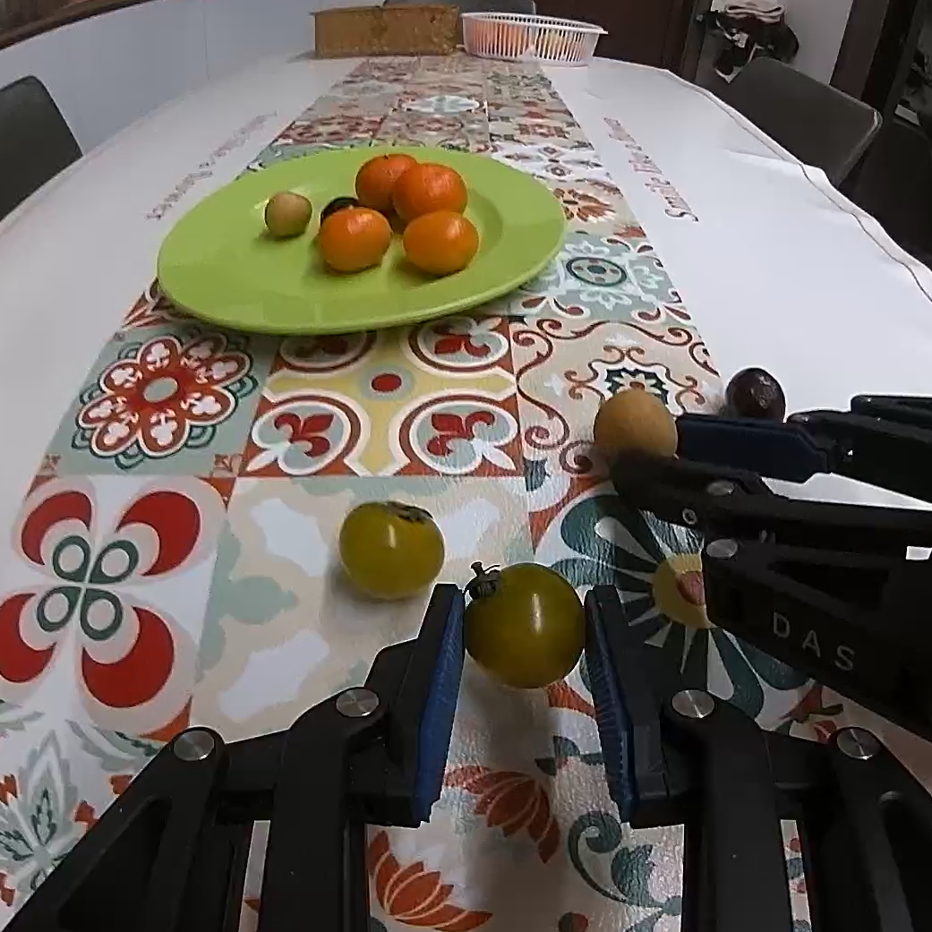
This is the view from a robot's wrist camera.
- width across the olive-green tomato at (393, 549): 0.03 metres
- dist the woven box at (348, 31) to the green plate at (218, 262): 0.82 metres
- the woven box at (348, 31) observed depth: 0.72 metres
